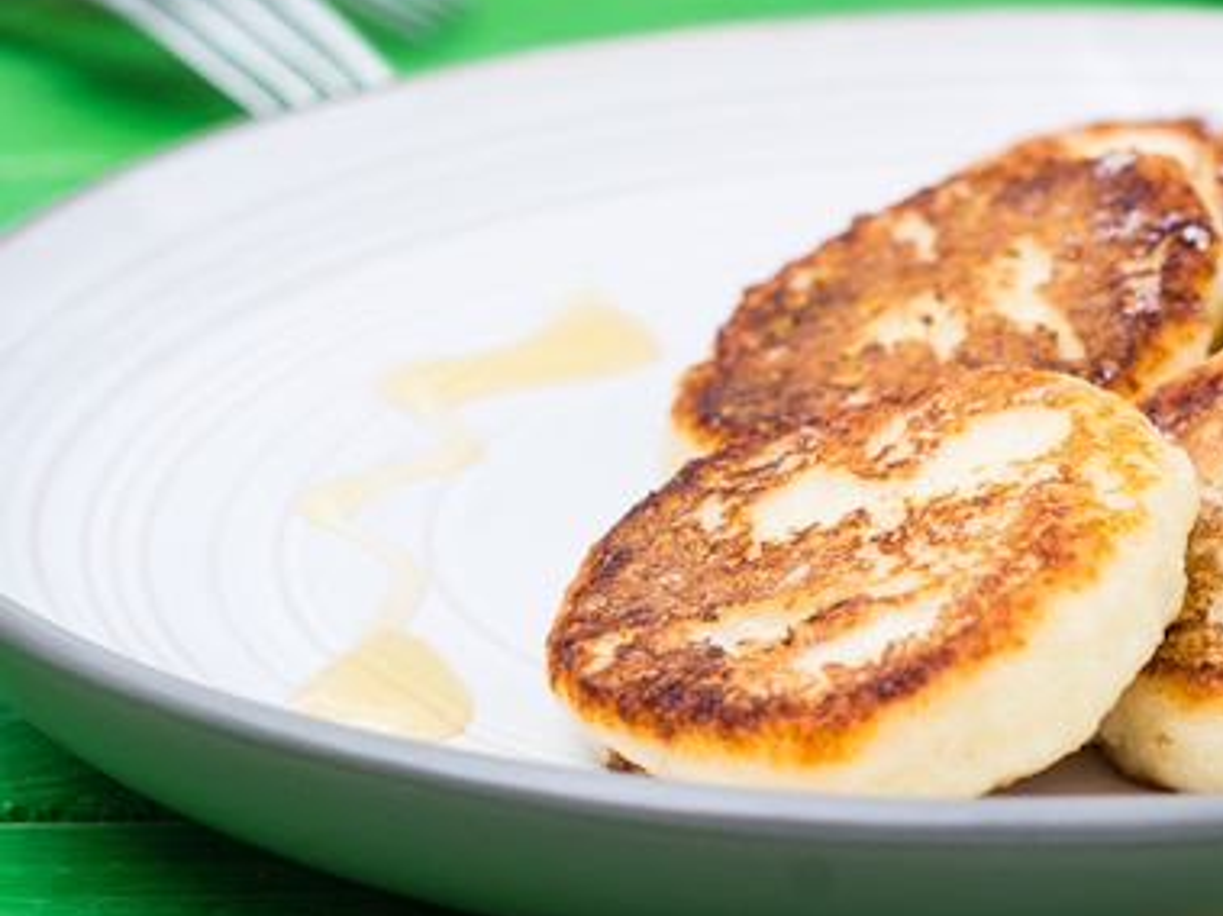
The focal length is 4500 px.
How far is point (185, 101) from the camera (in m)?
0.76
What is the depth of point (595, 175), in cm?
67.0
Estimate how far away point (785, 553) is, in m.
0.50
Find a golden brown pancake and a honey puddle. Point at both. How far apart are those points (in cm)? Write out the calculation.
Golden brown pancake: at (885, 595), depth ≈ 48.3 cm
Honey puddle: at (434, 398), depth ≈ 59.9 cm
Difference in the image plane ≈ 6.6 cm
Depth difference = 59.9 − 48.3 = 11.6 cm
Total distance = √(difference in the image plane² + depth difference²) = √(6.6² + 11.6²) = 13.3 cm
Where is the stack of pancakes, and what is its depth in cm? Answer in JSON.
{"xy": [1218, 462], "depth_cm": 51.1}
